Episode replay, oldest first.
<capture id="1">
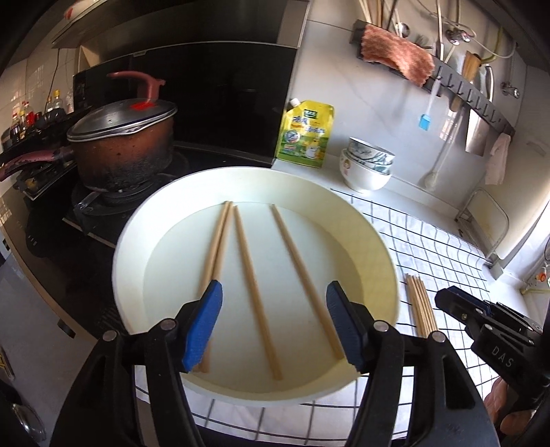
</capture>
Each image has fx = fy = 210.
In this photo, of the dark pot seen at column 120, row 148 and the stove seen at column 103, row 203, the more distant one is the stove.
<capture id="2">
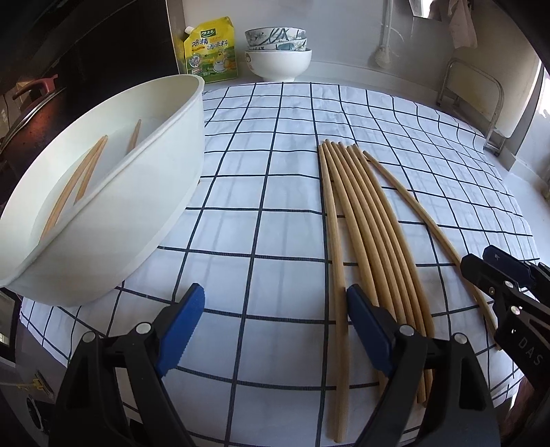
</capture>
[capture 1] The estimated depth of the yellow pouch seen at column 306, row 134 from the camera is 19.8 inches.
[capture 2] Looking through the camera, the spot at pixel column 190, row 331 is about 3.5 inches away.
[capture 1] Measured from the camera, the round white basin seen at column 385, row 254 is 8.6 inches away.
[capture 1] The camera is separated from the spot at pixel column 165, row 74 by 15.2 inches.
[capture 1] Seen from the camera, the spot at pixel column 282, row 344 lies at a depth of 7.0 inches.
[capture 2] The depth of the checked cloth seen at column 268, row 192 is 6.6 inches.
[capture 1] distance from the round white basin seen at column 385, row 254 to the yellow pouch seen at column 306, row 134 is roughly 15.8 inches
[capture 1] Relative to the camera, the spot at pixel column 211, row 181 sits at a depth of 11.1 inches.
